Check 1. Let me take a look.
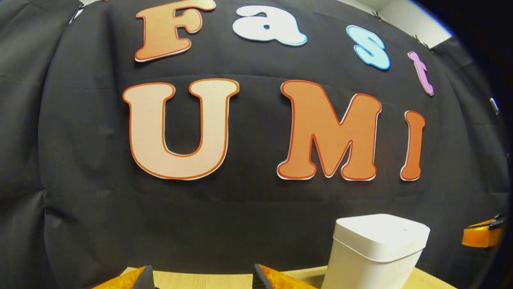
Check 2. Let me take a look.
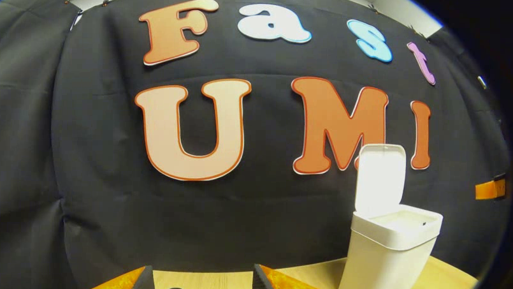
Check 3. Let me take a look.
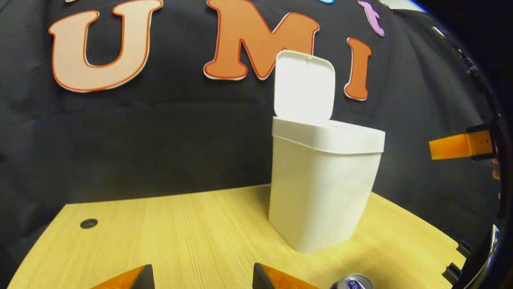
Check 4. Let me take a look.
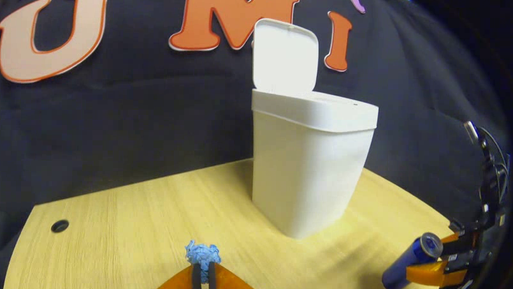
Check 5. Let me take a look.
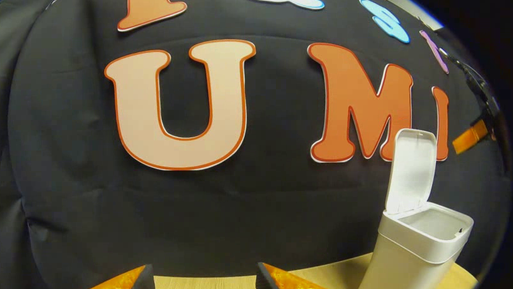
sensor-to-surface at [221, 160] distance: 410 millimeters
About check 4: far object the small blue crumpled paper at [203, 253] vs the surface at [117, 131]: the surface at [117, 131]
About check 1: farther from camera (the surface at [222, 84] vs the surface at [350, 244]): the surface at [222, 84]
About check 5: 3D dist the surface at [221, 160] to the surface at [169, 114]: 154 millimeters
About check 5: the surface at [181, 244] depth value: 410 millimeters
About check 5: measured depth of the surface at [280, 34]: 417 millimeters
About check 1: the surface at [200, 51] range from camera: 540 millimeters
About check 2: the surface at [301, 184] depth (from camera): 582 millimeters
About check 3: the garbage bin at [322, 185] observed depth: 334 millimeters
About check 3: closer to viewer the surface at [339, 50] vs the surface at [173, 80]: the surface at [173, 80]
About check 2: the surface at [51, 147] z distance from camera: 324 millimeters
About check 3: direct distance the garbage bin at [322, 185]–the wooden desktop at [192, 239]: 294 millimeters
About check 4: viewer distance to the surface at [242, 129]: 600 millimeters
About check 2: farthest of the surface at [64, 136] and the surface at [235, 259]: the surface at [235, 259]
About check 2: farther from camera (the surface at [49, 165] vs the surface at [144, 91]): the surface at [144, 91]
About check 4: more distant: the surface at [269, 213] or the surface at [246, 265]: the surface at [269, 213]
